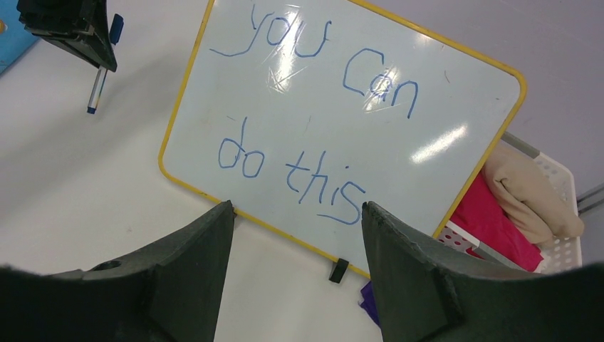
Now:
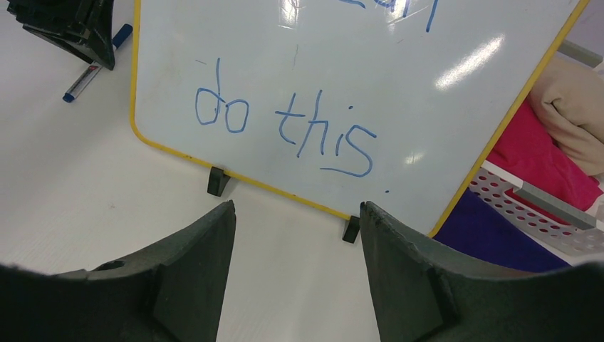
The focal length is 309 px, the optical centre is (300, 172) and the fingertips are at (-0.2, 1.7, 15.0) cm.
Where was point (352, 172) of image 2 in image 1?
[343, 220]
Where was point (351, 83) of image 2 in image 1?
[349, 148]
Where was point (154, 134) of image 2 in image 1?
[176, 171]
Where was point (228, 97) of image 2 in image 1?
[248, 148]
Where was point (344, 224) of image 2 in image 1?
[332, 266]
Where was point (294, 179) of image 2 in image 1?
[293, 222]
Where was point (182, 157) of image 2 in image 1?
[198, 193]
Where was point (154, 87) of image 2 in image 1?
[187, 133]
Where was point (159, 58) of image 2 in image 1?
[197, 111]
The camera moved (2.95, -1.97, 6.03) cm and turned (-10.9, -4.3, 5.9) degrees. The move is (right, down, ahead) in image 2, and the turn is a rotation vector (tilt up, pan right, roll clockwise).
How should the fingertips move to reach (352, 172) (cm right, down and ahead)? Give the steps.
Match in image 1: (343, 220)
Lens distortion: small, but there's too little parallax to triangulate reliably
Depth ≈ 30.7 cm
Right of the camera = (x − centre x) × depth ÷ focal length = (352 − 300) × 30.7 ÷ 309 = 5.2 cm
Down from the camera = (y − centre y) × depth ÷ focal length = (172 − 172) × 30.7 ÷ 309 = 0.0 cm
From the fingertips = (right, down, depth) − fingertips = (5.2, 0.0, 30.7) − (-0.2, 1.7, 15.0) = (5.4, -1.7, 15.7) cm
If I closed now, would that point be between the fingertips? no
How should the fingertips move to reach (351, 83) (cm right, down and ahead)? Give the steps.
Match in image 1: (349, 148)
Lens distortion: small
Corrected for the turn = (349, 148) rotated by (10.9, 4.3, -5.9) degrees = (369, 80)
Disparity in x = 369 − 351 = 18 px
Pixels from centre = 369 − 300 = 69 px
Depth = (focal length × move right − pixels from centre × move ahead) ÷ disparity = (309 × 2.95 − 69 × 6.03) ÷ 18 = (911.55 − 416.07) ÷ 18 = 495.48 ÷ 18 = 27.5 cm
Right of the camera = (x − centre x) × depth ÷ focal length = (351 − 300) × 27.5 ÷ 309 = 4.5 cm
Down from the camera = (y − centre y) × depth ÷ focal length = (83 − 172) × 27.5 ÷ 309 = -7.9 cm
From the fingertips = (right, down, depth) − fingertips = (4.5, -7.9, 27.5) − (-0.2, 1.7, 15.0) = (4.7, -9.6, 12.5) cm
If I closed now, would that point be between the fingertips? no
